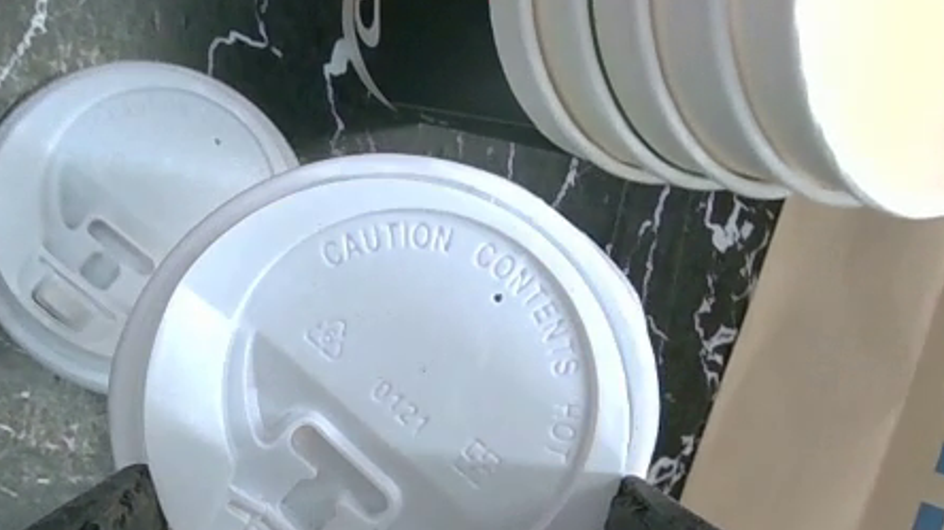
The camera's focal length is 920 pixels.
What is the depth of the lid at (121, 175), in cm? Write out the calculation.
True size ~ 8.1 cm
Edge pixels: (0, 320), (204, 77)
Apparent size = sqrt((204 - 0)**2 + (320 - 77)**2) = 317 px
Depth = focal length * true size / apparent size = 920 * 8.1 / 317 = 23.5 cm
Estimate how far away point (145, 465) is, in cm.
13.6
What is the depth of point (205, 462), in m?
0.141
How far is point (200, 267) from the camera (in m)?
0.138
